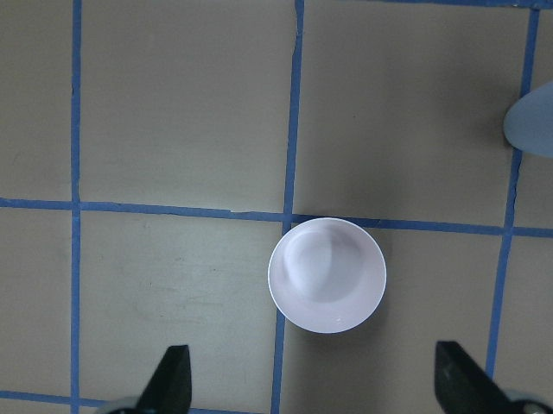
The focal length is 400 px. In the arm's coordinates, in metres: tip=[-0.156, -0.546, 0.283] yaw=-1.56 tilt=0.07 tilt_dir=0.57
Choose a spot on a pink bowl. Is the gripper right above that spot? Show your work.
Pink bowl: at (326, 274)
Where the gripper would land: (301, 246)
Error right in the image ≈ 0.028 m
Error up in the image ≈ -0.033 m
Image right, in the arm's axes = (cos(yaw), sin(yaw)) = (cos(-1.56), sin(-1.56)) = (0.011, -1.000)
Image up, in the arm's axes = (-sin(yaw), cos(yaw)) = (1.000, 0.011)
Move = error right × image right + error up × image up = 0.028 × (0.011, -1.000) + (-0.033) × (1.000, 0.011) = (-0.033, -0.028) m
Goal = tip + move = (-0.156, -0.546) + (-0.033, -0.028) = (-0.189, -0.574) m
Distance to move = √((-0.033)² + (-0.028)²) = 0.043 m
Lined up (within 0.02 m)? 0.043 ≥ 0.02, so no
